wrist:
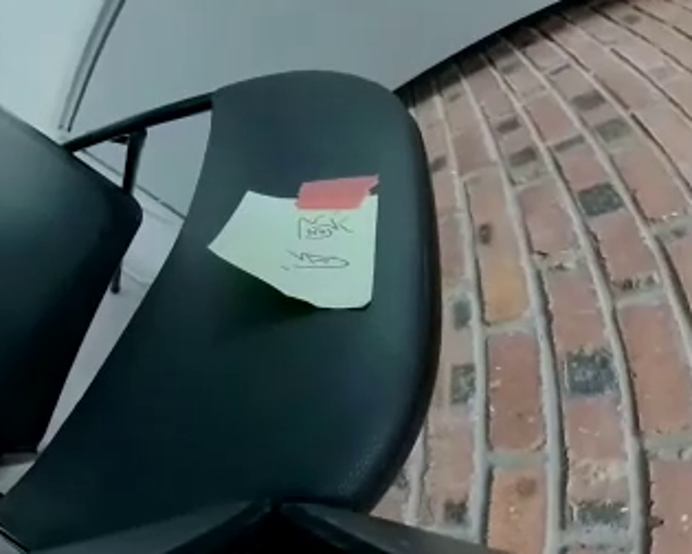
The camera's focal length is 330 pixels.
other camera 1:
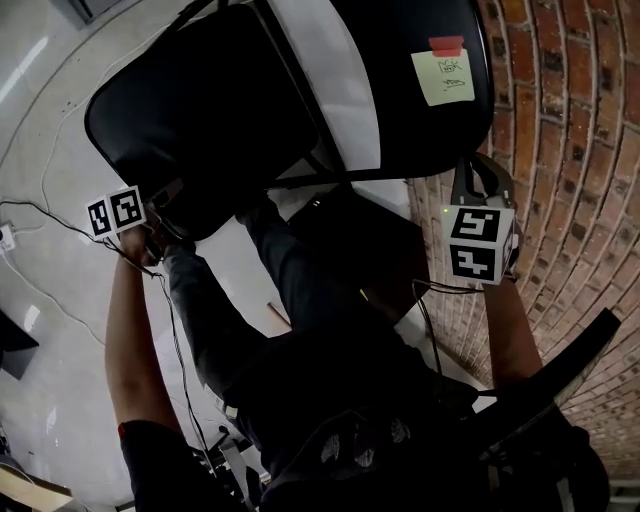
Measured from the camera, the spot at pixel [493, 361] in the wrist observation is 29 centimeters away.
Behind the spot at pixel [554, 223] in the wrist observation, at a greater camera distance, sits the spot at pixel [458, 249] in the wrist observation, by 6 centimeters.
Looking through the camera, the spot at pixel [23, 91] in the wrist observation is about 61 centimeters away.
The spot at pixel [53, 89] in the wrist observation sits 63 centimeters from the camera.
